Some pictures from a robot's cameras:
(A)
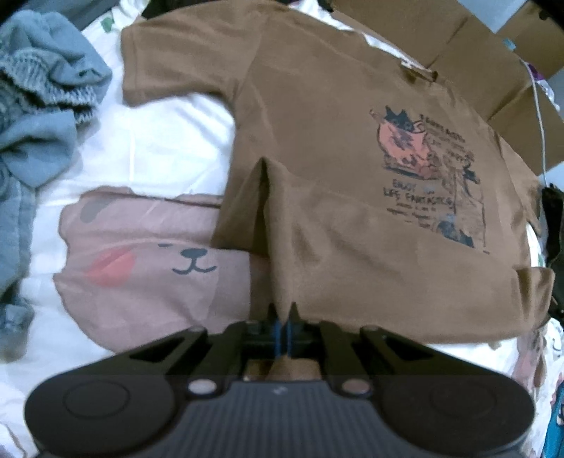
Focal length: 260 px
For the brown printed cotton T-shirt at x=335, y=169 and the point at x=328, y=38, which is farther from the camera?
The point at x=328, y=38.

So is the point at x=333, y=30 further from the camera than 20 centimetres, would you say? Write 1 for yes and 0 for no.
1

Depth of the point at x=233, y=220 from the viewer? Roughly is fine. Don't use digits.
Eighteen centimetres.

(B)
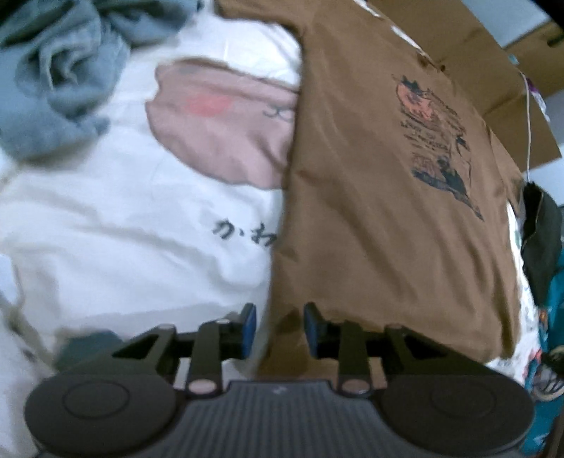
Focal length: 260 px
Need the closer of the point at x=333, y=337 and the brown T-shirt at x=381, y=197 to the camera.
The point at x=333, y=337.

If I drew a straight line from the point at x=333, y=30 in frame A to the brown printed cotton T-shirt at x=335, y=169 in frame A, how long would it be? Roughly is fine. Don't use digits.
Twenty-eight centimetres.

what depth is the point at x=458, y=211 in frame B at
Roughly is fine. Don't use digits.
Twenty-nine centimetres.

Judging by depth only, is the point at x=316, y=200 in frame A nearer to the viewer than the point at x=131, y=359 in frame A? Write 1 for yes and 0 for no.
0

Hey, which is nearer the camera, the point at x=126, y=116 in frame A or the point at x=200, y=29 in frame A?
The point at x=126, y=116 in frame A.

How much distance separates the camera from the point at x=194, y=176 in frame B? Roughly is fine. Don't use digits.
Eighteen centimetres.

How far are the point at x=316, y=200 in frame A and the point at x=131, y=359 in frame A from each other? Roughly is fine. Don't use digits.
Seventeen centimetres.

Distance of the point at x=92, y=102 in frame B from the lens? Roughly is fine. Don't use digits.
Fourteen centimetres.

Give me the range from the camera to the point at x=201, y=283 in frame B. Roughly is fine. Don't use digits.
Seventeen centimetres.

